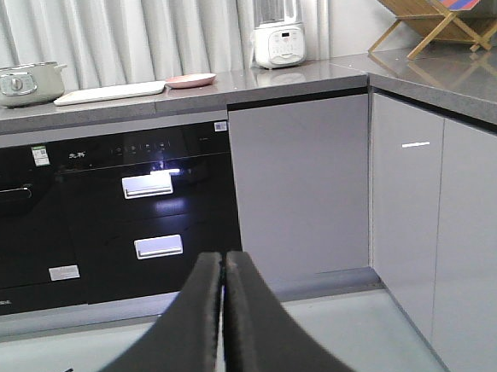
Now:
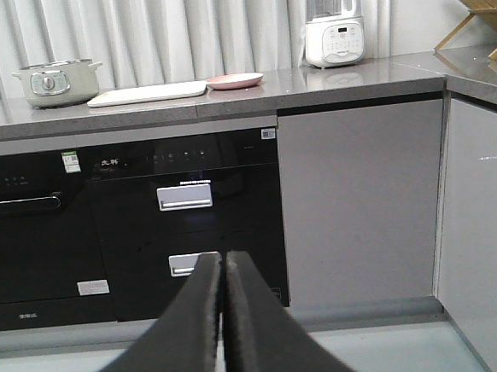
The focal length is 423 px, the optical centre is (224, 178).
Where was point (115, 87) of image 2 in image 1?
[80, 88]
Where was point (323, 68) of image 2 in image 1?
[270, 69]
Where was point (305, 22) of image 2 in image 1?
[253, 28]
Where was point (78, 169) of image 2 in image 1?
[47, 162]
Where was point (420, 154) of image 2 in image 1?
[351, 142]
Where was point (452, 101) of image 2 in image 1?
[374, 95]
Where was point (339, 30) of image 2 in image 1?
[282, 35]
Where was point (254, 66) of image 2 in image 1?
[210, 67]
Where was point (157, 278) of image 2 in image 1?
[125, 262]
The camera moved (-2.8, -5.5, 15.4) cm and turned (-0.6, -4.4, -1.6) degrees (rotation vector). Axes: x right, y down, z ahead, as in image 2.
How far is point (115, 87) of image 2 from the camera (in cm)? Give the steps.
Same point in image 1: (80, 88)
Lens distortion: small
With the camera's turn undone = (80, 88) rotated by (0.6, 4.4, 1.6) degrees = (118, 82)
Parallax in y = 82 - 87 = -5 px, too small to triangulate
Estimated depth ~ 182.8 cm
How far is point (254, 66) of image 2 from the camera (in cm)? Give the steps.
Same point in image 1: (210, 67)
Lens distortion: small
With the camera's turn undone = (210, 67) rotated by (0.6, 4.4, 1.6) degrees = (246, 62)
Parallax in x = 246 - 254 = -8 px, too small to triangulate
Estimated depth ~ 178.4 cm
